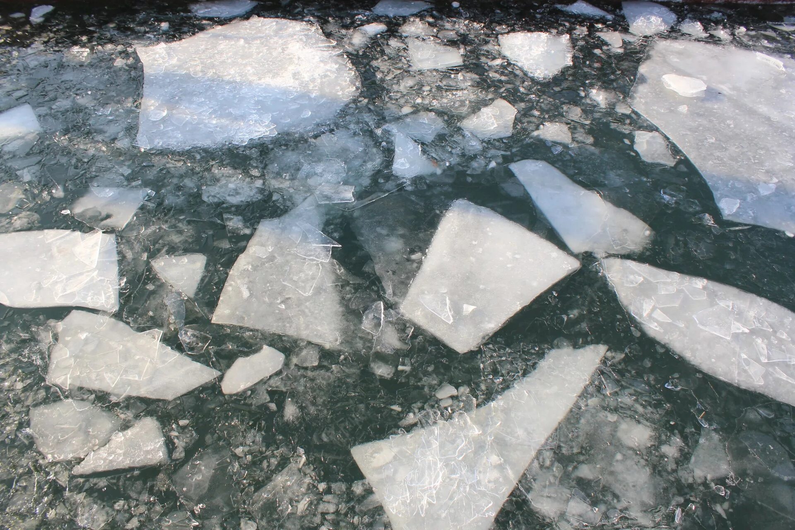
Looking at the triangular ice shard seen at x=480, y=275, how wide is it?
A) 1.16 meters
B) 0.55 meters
B)
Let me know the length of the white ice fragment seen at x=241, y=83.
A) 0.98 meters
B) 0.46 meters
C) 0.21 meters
A)
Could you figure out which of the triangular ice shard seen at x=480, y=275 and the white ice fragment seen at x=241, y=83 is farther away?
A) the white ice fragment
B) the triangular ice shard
A)
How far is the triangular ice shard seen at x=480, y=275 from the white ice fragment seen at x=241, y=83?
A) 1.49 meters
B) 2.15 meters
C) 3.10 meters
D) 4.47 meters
A)
